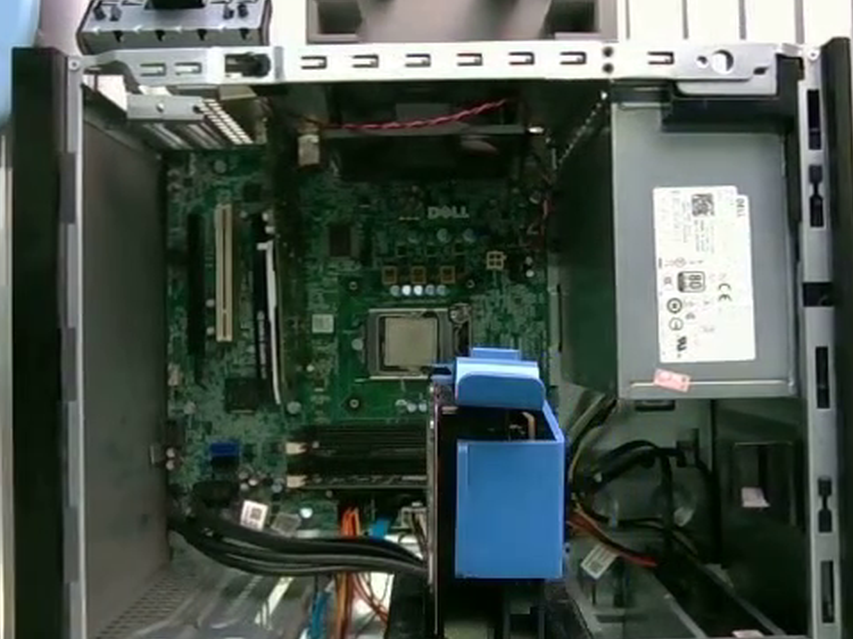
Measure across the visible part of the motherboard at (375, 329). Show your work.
Physical size: about 24.1 cm
Edges: (168, 329), (548, 329)
Size in pixels = 548 - 168 = 380 px
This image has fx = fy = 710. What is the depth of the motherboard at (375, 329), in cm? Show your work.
Distance from the camera = focal length * physical size / size in pixels = 710 * 24.1 / 380 = 45.0 cm
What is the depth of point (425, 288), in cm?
44.3
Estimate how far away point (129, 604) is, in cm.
37.4
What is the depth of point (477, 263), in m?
0.450
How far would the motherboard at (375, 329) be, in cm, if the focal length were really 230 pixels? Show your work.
Distance from the camera = focal length * physical size / size in pixels = 230 * 24.1 / 380 = 14.6 cm
